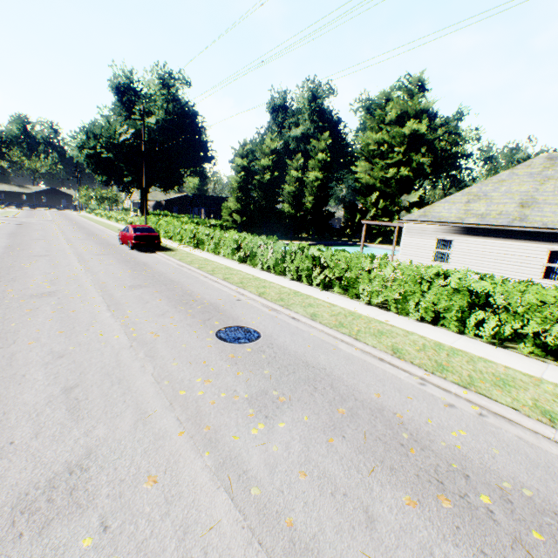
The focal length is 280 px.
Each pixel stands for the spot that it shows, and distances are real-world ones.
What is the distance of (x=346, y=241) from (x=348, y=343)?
41804 mm

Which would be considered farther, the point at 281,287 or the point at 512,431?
the point at 281,287

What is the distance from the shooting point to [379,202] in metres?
43.3

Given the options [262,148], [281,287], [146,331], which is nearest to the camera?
[146,331]

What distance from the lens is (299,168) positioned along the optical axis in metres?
42.2

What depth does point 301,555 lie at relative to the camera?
8.22ft

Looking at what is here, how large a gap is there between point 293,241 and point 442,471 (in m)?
35.3

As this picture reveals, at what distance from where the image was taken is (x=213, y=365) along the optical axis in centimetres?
550

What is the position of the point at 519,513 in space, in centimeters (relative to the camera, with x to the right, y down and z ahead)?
(262, 257, 305)

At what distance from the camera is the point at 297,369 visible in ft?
18.5

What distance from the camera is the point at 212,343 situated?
6402 mm

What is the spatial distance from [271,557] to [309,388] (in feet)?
8.74

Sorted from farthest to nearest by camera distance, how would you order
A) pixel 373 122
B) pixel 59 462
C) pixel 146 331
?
pixel 373 122 → pixel 146 331 → pixel 59 462

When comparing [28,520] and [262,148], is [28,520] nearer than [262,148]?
Yes

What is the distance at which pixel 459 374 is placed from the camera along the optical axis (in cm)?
572

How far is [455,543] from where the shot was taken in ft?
8.87

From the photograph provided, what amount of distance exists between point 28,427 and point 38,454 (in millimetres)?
605

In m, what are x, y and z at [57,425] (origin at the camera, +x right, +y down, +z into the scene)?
(-2.97, 1.96, 3.74)

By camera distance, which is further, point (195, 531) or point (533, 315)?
point (533, 315)

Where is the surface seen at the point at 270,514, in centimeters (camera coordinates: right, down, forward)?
(-8, 239, 283)

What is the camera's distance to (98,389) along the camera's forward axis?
4.53m

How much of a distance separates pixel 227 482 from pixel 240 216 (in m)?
36.8

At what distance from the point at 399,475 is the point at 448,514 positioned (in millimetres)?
554
